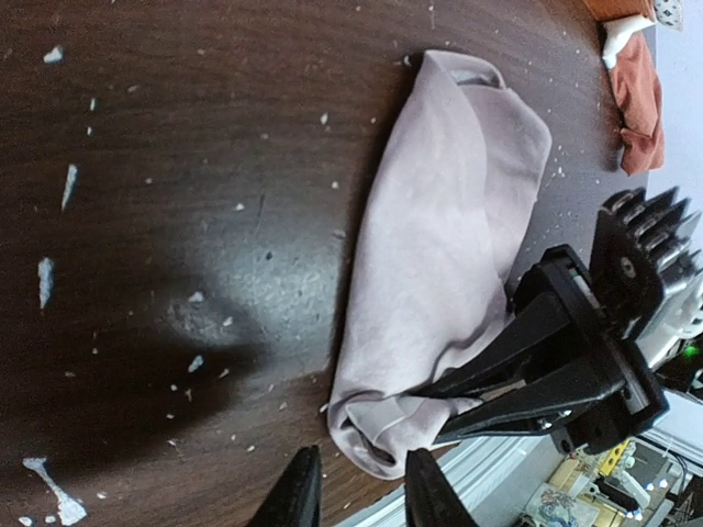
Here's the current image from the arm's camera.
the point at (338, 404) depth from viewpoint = 5.2 inches
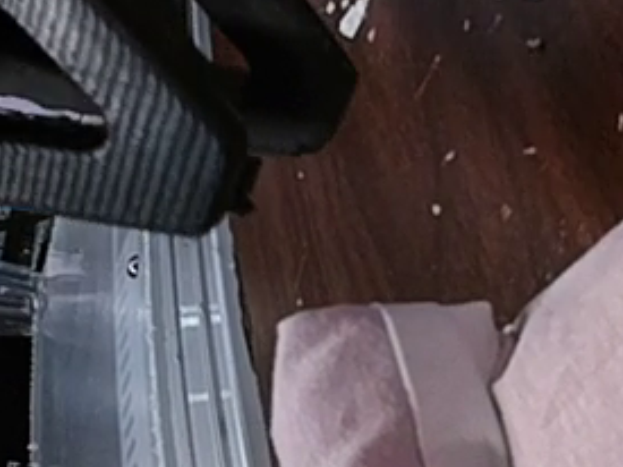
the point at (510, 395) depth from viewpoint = 3.5 inches
